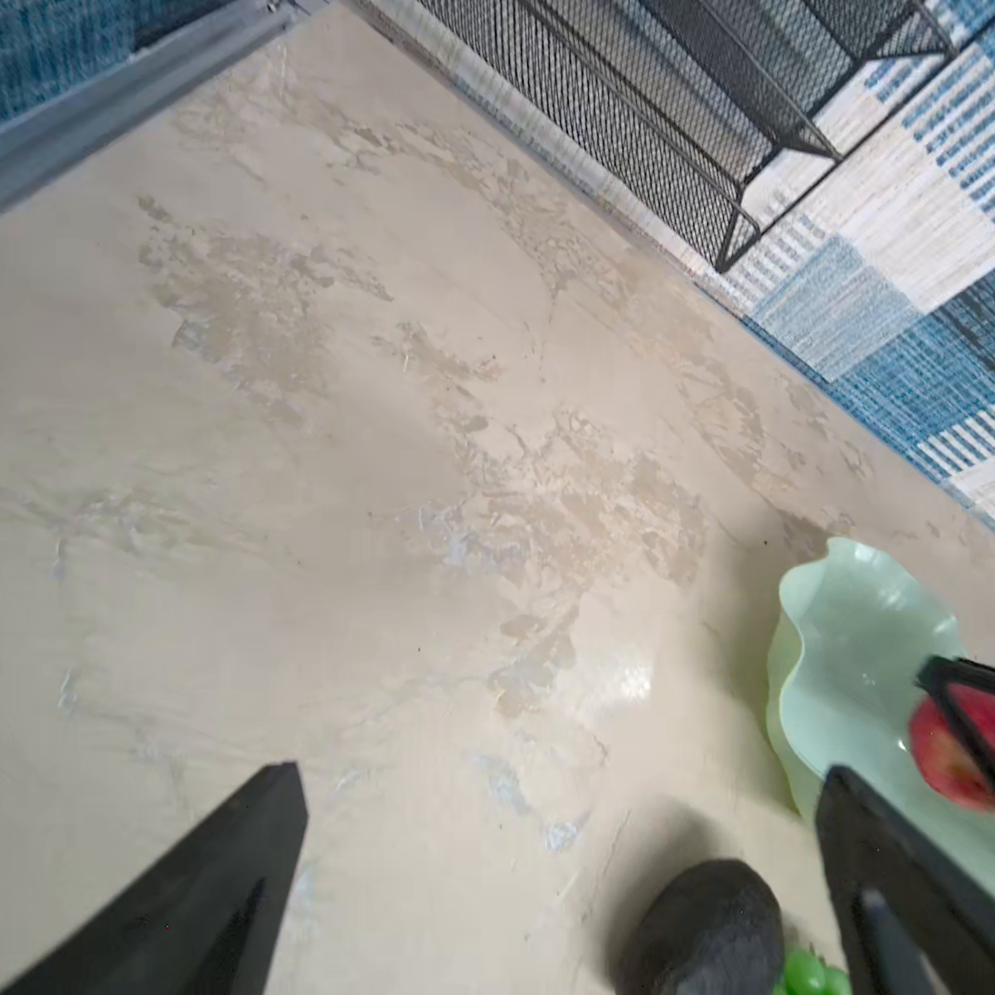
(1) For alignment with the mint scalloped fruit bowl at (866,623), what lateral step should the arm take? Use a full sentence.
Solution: The arm's lateral step to align the jaws with the mint scalloped fruit bowl at (866,623) is 0.24 meters right.
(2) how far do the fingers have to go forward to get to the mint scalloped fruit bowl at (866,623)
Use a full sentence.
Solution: The along-axis distance from the fingertips to the mint scalloped fruit bowl at (866,623) works out to 0.27 meters.
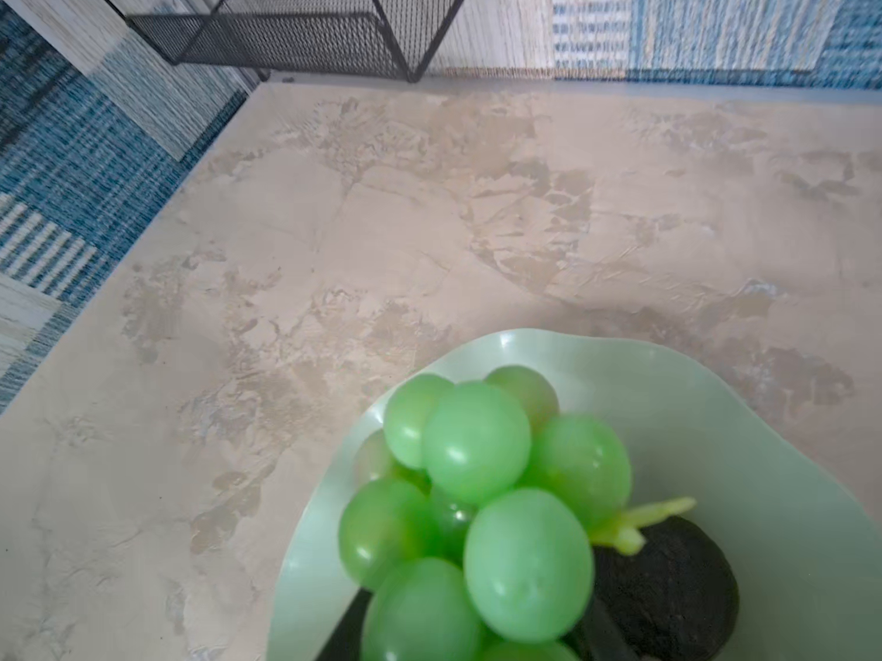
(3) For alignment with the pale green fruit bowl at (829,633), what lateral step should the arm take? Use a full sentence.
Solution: The arm's lateral step to align the jaws with the pale green fruit bowl at (829,633) is 0.12 meters right.
